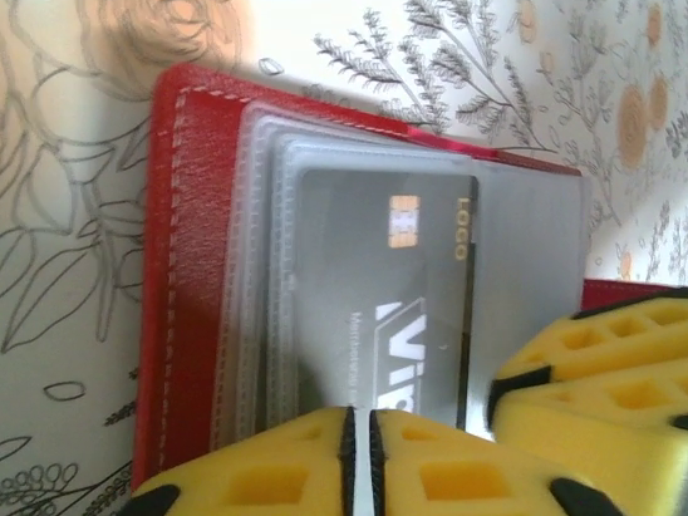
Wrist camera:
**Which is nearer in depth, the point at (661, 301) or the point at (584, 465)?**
the point at (584, 465)

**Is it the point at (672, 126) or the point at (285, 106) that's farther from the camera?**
the point at (672, 126)

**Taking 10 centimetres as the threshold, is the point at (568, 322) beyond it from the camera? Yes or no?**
yes

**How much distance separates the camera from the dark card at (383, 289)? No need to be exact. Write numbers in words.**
ten centimetres

